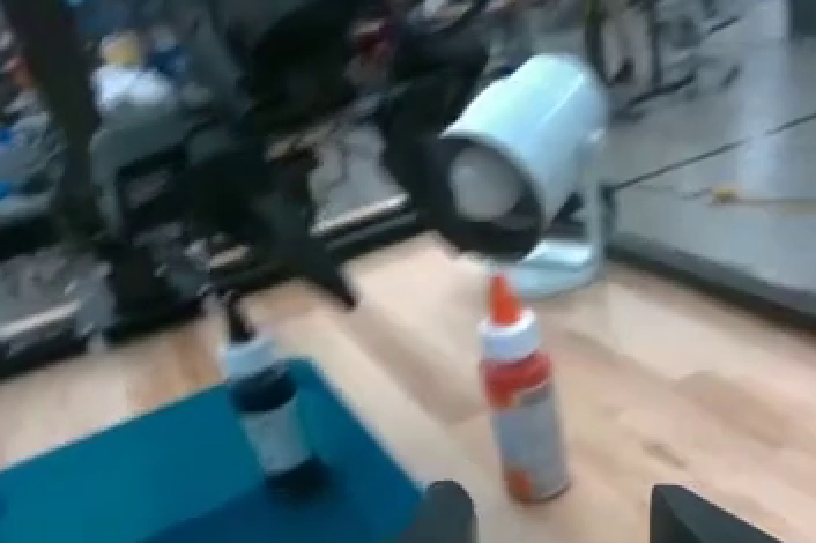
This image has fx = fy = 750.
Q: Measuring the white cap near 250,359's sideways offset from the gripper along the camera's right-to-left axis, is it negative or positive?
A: positive
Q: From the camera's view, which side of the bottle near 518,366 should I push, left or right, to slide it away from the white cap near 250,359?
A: left
